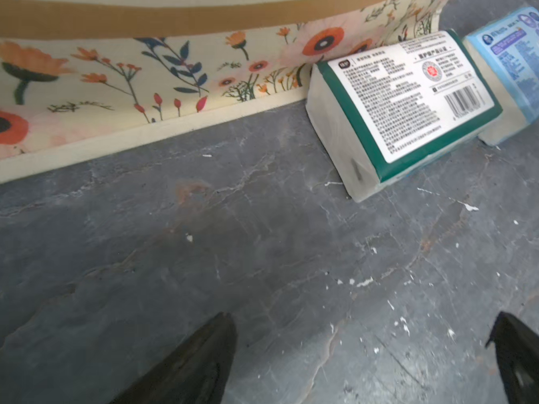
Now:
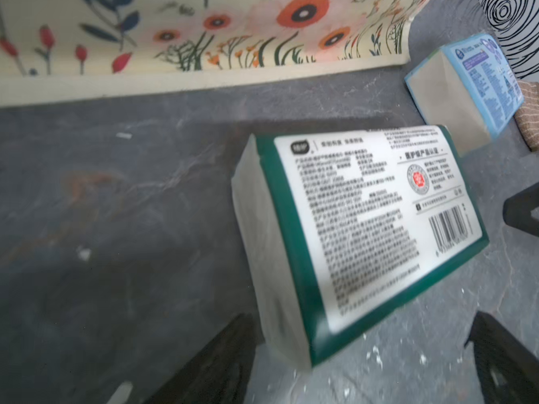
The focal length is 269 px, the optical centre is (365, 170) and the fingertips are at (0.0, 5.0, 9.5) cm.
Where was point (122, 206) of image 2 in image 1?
[208, 205]
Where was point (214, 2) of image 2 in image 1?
[253, 55]
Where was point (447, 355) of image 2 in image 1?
[476, 333]
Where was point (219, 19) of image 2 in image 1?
[259, 64]
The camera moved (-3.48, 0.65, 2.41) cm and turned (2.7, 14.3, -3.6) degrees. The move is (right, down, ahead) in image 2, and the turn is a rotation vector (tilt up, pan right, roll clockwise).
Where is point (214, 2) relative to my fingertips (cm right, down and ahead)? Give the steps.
Match in image 1: (253, 55)
Lens distortion: small
Without the rotation = (253, 55) rotated by (-2.7, -14.3, 3.6) degrees = (175, 44)
Parallax in y = 44 - 2 = 42 px
Pixels from centre = 44 - 170 = -126 px
Depth = (focal length * move down - pixels from centre * move ahead) / parallax = (269 * 0.65 - (-126) * 2.41) / 42 = (174.85 - (-303.66)) / 42 = 478.51 / 42 = 11.4 cm
Right of the camera ≈ -6.4 cm
Down from the camera ≈ -6.7 cm
From the fingertips = (right, down, depth) - fingertips = (-6.4, -6.7, 11.4) - (0.0, 5.0, 9.5) = (-6.4, -11.7, 1.9) cm
Between the fingers? no
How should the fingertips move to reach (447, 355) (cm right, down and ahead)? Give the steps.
Match in image 1: (476, 333)
Lens distortion: small
Without the rotation = (476, 333) rotated by (-2.7, -14.3, 3.6) degrees = (395, 344)
Parallax in x = 395 - 447 = -52 px
Pixels from centre = 395 - 365 = 30 px
Depth = (focal length * move right - pixels from centre * move ahead) / parallax = (269 * (-3.48) - 30 * 2.41) / (-52) = (-936.12 - 72.3) / (-52) = -1008.42 / (-52) = 19.4 cm
Right of the camera ≈ 5.9 cm
Down from the camera ≈ 12.5 cm
From the fingertips = (right, down, depth) - fingertips = (5.9, 12.5, 19.4) - (0.0, 5.0, 9.5) = (5.9, 7.5, 9.9) cm
Between the fingers? no
